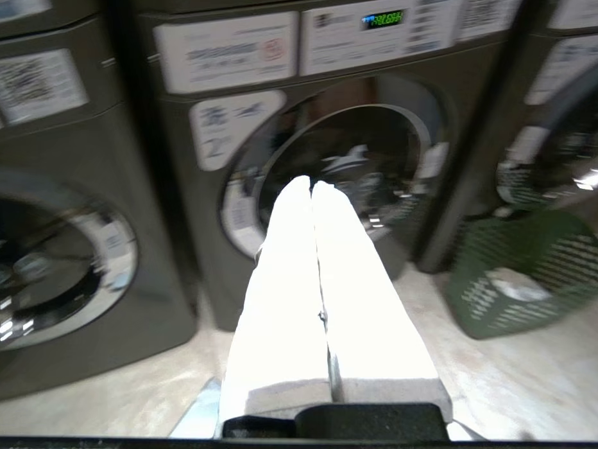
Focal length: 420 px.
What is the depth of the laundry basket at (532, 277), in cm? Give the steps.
Actual span ≈ 33.5 cm
Opposite edges: (520, 218), (542, 325)
Span in pixels = sqrt((542 - 520)^2 + (325 - 218)^2) = 109 px
Depth = focal length * actual span / span in pixels = 420 * 33.5 / 109 = 129.1 cm
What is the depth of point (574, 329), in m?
1.327
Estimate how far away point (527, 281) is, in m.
1.376
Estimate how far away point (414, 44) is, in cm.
69.5
